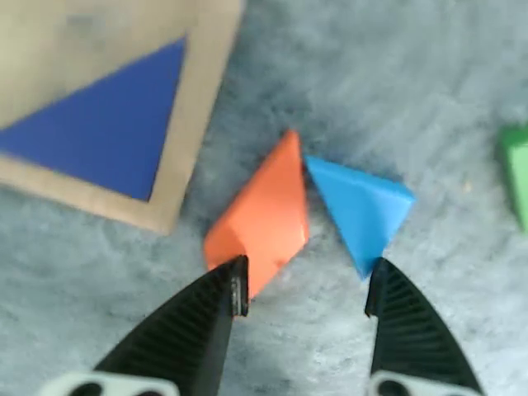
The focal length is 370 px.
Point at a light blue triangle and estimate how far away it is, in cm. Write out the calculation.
Pixel: (362, 205)
Endpoints: (332, 218), (401, 184)
Span in the image = sqrt((401 - 332)^2 + (218 - 184)^2) = 77 px
True span: about 2.3 cm
Depth = focal length * true span / span in the image = 370 * 2.3 / 77 = 11.1 cm
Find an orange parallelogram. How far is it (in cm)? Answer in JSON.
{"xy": [262, 219], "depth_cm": 11.3}
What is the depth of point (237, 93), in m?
0.103
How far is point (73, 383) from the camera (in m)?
0.070
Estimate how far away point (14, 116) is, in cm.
10.6
